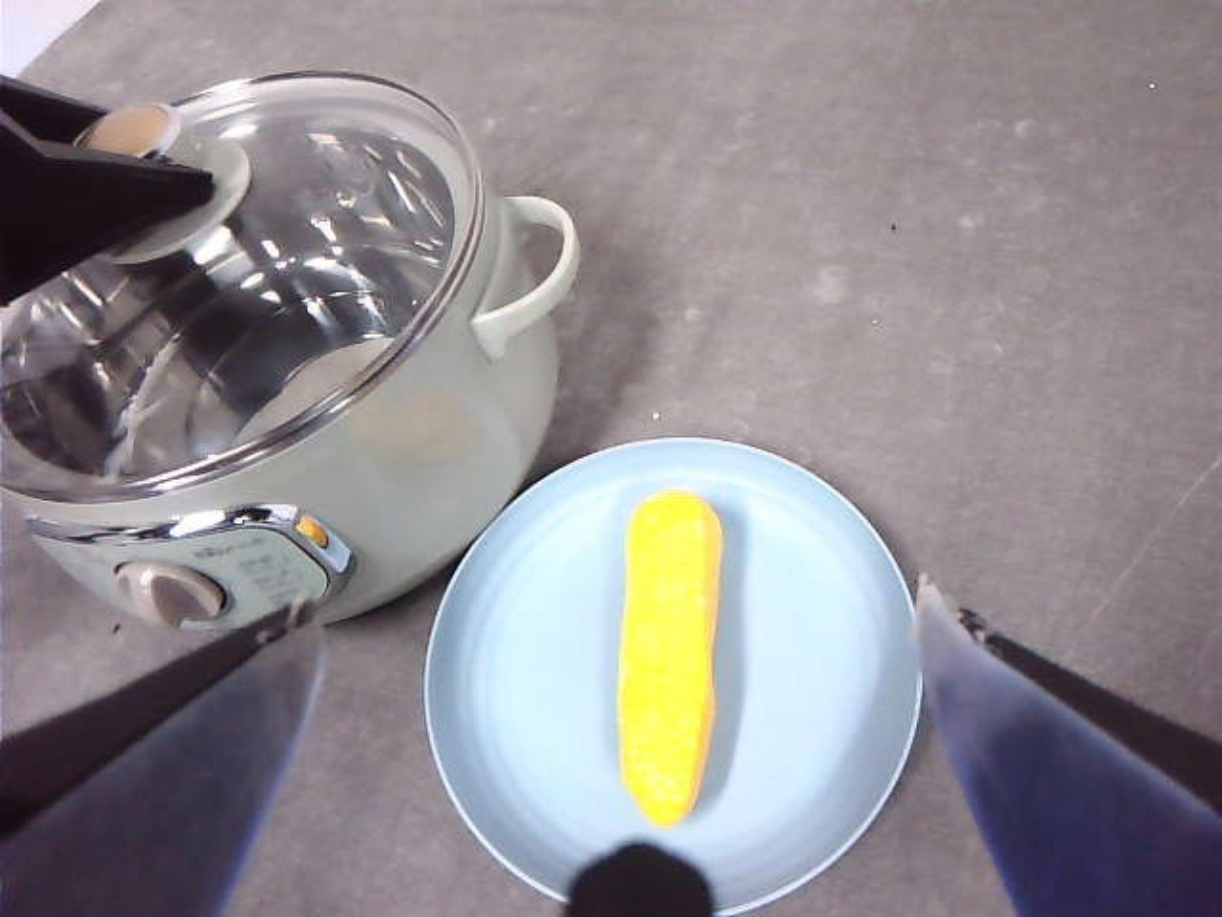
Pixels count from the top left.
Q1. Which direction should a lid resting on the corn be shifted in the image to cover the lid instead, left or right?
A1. left

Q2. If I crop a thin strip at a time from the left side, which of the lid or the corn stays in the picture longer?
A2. the corn

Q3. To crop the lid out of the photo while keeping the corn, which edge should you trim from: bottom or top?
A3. top

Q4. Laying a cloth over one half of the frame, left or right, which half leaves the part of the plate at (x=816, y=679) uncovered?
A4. left

